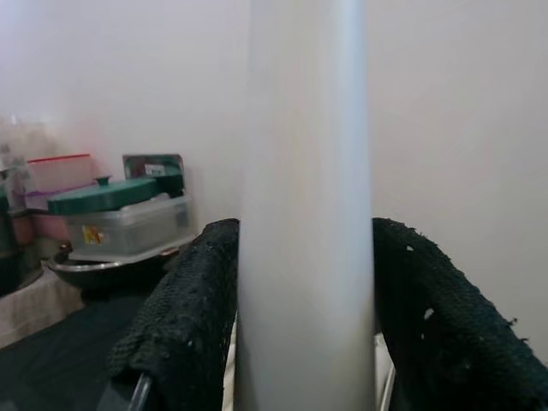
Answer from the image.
camera to the green lid located at <103, 196> distance pls
[centimeters]
81.8 cm.
I need the actual distance from the spot at pixel <281, 140> to the leg located at <304, 214>, not the on-screen one. [centimeters]
1.7 cm.
What is the distance between the camera and the leg located at <304, 214> in centimeters?
7.4 cm.
Has the spot at pixel <294, 217> got more than 5 cm of space between it and the camera?
Yep.
the depth at the spot at pixel <117, 235> in centimeters?
83.8 cm.
